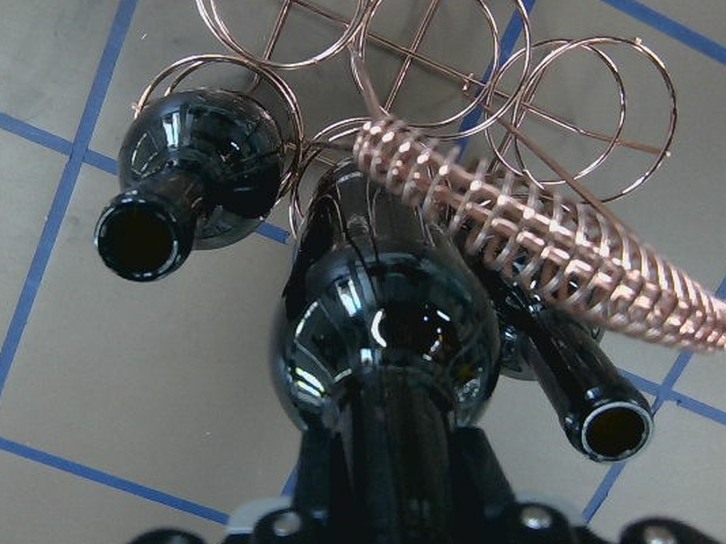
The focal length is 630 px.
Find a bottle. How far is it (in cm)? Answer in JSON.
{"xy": [201, 153], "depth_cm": 24.8}
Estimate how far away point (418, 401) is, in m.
0.148
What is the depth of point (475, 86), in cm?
42.6
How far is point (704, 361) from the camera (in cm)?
48.9
